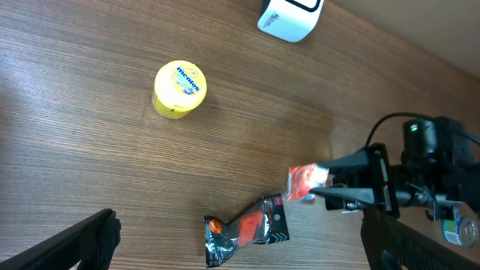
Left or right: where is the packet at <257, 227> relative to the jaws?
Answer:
Right.
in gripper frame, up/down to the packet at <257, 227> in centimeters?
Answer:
Down 21.8 cm.
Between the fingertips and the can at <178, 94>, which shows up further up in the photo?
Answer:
The can at <178, 94>.
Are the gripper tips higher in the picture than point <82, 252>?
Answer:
Yes.
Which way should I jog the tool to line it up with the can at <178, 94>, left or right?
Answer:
Left.
